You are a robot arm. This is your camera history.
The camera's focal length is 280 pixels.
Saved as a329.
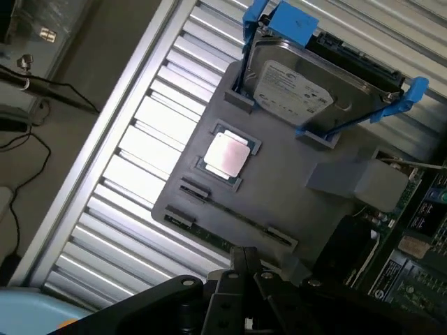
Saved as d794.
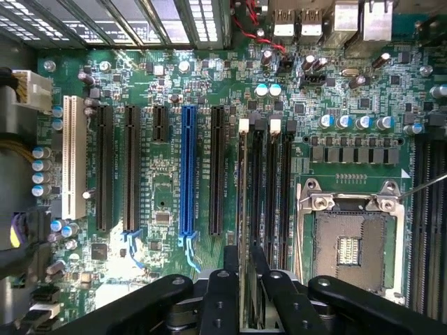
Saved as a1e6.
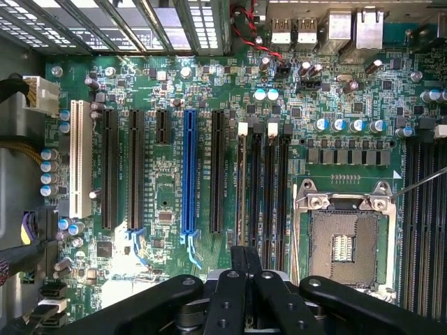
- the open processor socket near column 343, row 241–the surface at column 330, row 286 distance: 11 cm
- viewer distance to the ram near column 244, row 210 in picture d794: 20 cm
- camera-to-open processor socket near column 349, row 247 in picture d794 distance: 19 cm
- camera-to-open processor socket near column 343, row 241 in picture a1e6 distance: 20 cm
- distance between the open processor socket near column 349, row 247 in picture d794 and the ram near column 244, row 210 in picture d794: 8 cm
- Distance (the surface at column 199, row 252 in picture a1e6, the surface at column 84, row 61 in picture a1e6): 17 cm
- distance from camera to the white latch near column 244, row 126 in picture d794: 18 cm
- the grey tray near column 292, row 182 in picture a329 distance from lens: 32 cm
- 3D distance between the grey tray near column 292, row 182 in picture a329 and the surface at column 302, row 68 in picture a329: 16 cm
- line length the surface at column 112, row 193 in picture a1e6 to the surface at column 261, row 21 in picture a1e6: 16 cm
